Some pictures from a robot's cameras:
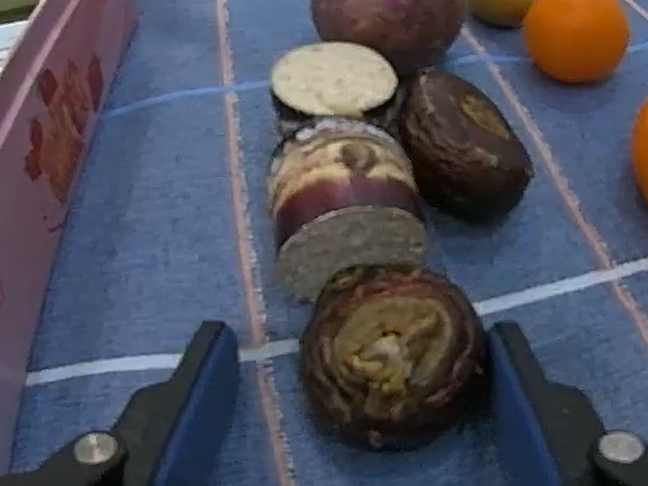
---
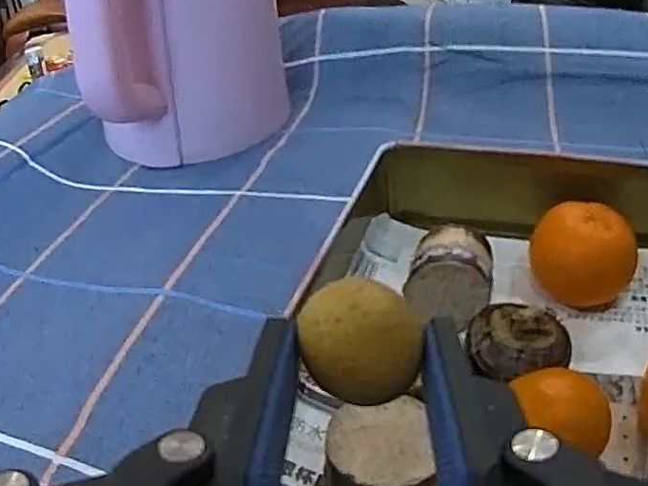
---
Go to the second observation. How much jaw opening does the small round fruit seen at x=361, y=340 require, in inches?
1.0 inches

